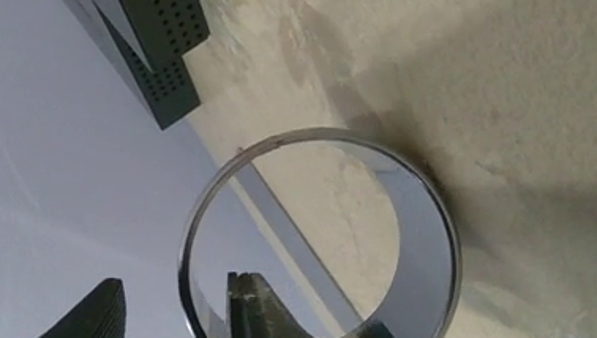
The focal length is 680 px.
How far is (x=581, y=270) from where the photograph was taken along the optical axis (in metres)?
0.120

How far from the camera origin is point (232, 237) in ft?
1.577

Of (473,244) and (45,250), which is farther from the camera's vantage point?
(45,250)

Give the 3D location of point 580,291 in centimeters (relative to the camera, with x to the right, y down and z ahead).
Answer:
(4.9, 2.1, 12.5)

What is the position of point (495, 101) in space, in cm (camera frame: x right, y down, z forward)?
(3.0, -1.1, 11.1)

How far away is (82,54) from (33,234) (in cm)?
13.0

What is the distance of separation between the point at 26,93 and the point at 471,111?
40.0cm

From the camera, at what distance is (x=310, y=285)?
16.46 inches

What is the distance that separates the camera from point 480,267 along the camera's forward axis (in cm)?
15.9

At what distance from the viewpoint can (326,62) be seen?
16.4 centimetres

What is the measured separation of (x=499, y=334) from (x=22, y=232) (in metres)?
0.367

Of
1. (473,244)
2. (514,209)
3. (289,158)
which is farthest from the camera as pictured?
(289,158)

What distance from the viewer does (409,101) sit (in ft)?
0.452

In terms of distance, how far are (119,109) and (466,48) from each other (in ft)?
1.281

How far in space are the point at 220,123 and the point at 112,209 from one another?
161 millimetres

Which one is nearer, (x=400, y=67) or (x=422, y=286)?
(x=400, y=67)

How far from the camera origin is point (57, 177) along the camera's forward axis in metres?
0.457

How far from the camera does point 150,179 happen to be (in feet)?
1.552

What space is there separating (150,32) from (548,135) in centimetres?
15.4

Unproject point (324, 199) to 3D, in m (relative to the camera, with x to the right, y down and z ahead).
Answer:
(0.009, 0.011, 0.248)

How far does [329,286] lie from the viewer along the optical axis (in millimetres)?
347

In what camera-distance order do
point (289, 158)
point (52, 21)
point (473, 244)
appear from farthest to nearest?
point (52, 21), point (289, 158), point (473, 244)

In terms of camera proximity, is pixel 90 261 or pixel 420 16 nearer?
pixel 420 16
